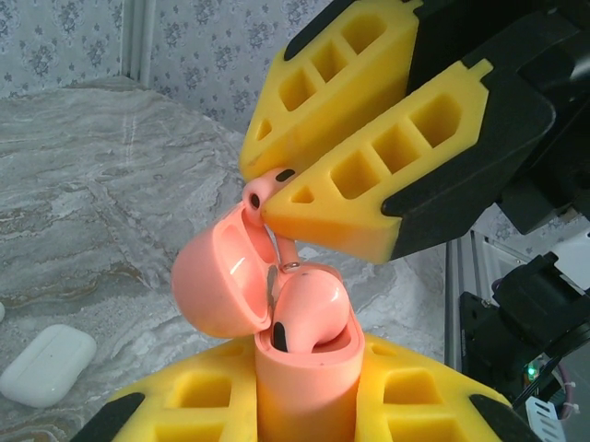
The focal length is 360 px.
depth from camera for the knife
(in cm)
Not visible.
Need depth of the orange-pink charging case from the camera. (in cm)
Approx. 6.0 centimeters.
Estimate the real-world distance between the surface at 73,381 and the surface at 208,385. (in cm)
Approx. 26.5 centimeters.
